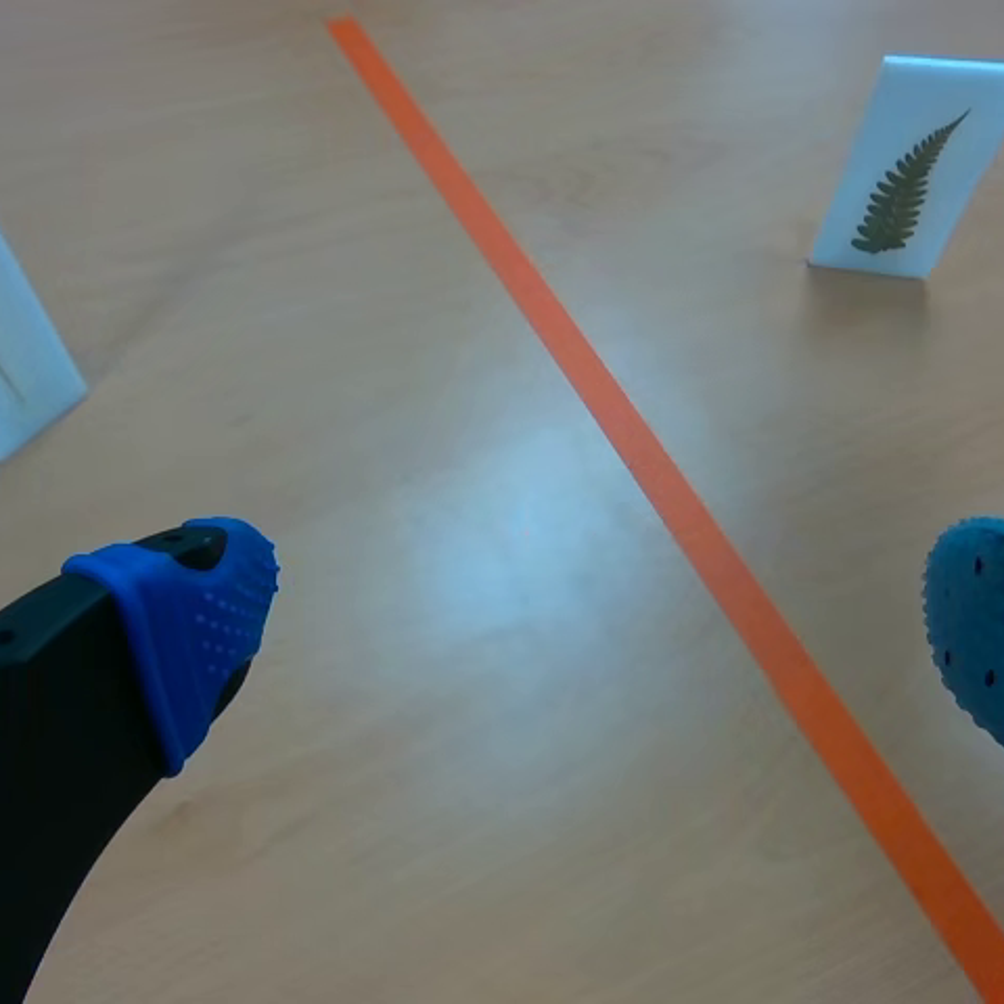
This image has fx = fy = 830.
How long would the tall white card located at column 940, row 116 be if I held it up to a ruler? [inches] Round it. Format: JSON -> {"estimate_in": 4}
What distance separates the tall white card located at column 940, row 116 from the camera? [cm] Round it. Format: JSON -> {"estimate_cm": 36}
